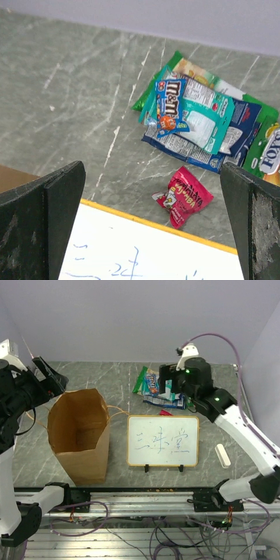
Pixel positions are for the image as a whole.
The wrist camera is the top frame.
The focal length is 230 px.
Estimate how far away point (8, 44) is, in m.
0.642
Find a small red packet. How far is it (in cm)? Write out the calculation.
Pixel: (183, 195)
Endpoints: (168, 210), (198, 181)
Size in the image = √((198 − 168)² + (210 − 181)²) = 42 px
True size ≈ 8.5 cm
Depth = focal length × true size ÷ size in the image = 230 × 8.5 ÷ 42 = 46.5 cm
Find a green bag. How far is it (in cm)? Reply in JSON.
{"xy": [176, 59], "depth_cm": 54.1}
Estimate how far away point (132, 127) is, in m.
0.524
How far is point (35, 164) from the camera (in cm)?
51.1
